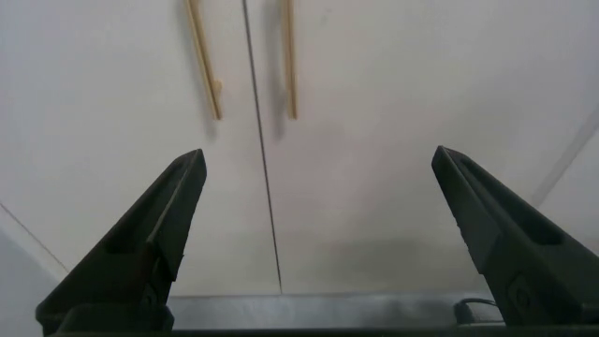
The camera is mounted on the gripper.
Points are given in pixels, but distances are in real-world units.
The distance from the spot at 574,85 to the spot at 359,205 is 296 mm.
The photo places the spot at 574,85 at a depth of 339 mm.
Seen from the camera, the spot at 86,21 lies at a depth of 268 mm.
The spot at 245,67 appears at a camera distance of 310 mm.
The camera's distance to the spot at 227,220 is greater than its distance to the spot at 284,99 by 137 mm.
